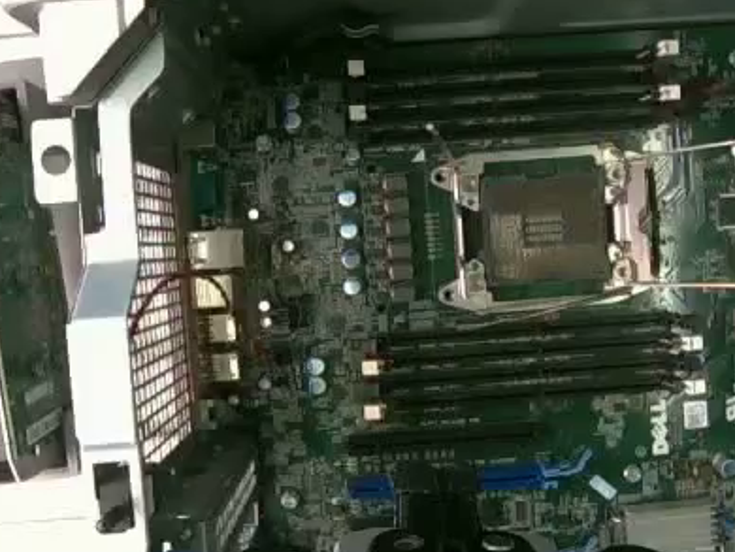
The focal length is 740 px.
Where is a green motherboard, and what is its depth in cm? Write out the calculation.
Position in the image: (451, 304)
Opposite edges: (503, 40), (528, 528)
Size in pixels = √((528 - 503)² + (528 - 40)²) = 489 px
Physical size ≈ 23.4 cm
Depth = focal length · physical size / size in pixels = 740 · 23.4 / 489 = 35.4 cm
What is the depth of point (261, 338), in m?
0.351
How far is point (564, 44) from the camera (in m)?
0.351
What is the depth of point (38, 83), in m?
0.357
